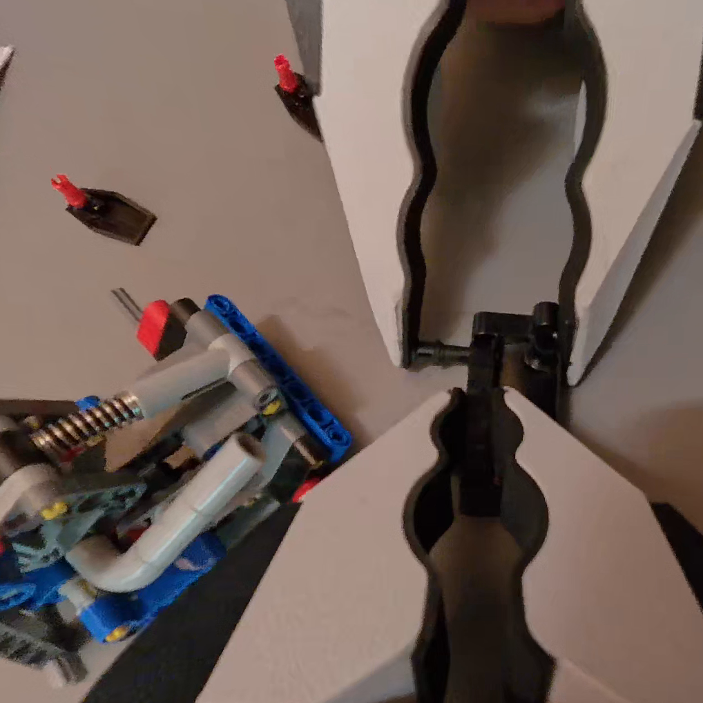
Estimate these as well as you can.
Estimate how far from the lens point (650, 112) is. Answer in a sentence. -> The depth is 117 millimetres.
Quick one: point (552, 258) or point (541, 489), which is farther out from the camera? Tell me briefly. -> point (552, 258)
Of point (72, 204) and point (176, 620), which one is farther from the camera? Answer in a sentence. -> Point (72, 204) is the farther one.
Tell me how far into the scene point (37, 479) sits, measured from the camera. Answer in a sentence. -> Point (37, 479) sits about 110 millimetres away.
What depth does the camera see point (682, 409) at? Tell me briefly. -> Close to 133 millimetres.
